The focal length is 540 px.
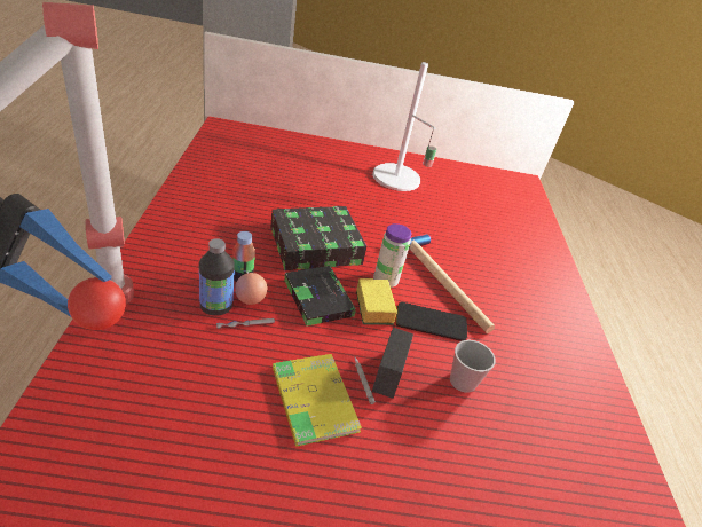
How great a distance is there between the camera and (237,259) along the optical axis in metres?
1.123

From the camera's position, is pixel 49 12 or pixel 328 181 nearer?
pixel 49 12

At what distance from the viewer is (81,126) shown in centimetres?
81.7

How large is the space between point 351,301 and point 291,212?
304 mm

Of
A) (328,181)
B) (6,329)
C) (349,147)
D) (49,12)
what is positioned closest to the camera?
(49,12)

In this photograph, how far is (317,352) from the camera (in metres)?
1.067

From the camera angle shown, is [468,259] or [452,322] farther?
[468,259]

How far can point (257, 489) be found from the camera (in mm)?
831

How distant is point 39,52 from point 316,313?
65.7cm

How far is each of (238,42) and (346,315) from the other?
3.200ft

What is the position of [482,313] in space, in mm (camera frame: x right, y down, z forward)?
(296, 112, 1203)

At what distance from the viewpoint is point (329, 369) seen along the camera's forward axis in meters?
1.022

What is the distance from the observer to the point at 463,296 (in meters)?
1.237

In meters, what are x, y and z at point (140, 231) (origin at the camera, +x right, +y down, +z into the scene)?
(-0.498, -0.074, 1.264)

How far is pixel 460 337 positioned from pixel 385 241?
10.42 inches

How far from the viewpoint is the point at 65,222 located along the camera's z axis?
260.5 cm

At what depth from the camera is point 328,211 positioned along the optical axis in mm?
1357
